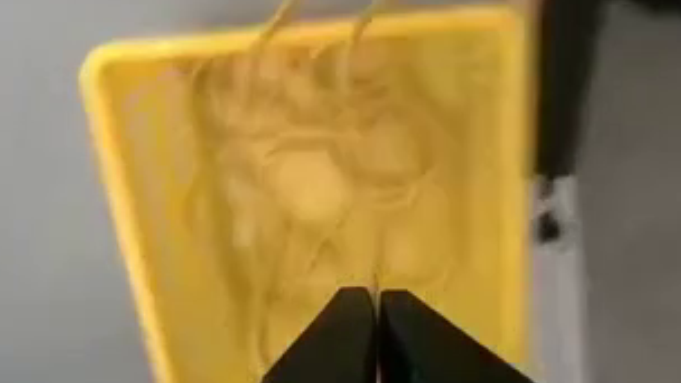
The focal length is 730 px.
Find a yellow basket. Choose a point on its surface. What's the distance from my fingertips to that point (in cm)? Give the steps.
Where the fingertips would meet: at (374, 326), depth: about 11.0 cm
Yellow basket: at (312, 146), depth: about 24.8 cm
Ahead = object depth - fingertip depth = 24.8 - 11.0 = 13.8 cm
Right of the fingertips: about -0.8 cm
Down from the fingertips: about -3.7 cm
Distance = sqrt(ahead^2 + right^2 + down^2) = sqrt(13.8^2 + (-0.8)^2 + (-3.7)^2) = 14.3 cm
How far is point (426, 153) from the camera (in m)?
0.247
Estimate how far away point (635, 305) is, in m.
0.277
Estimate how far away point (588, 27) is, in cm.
22.8
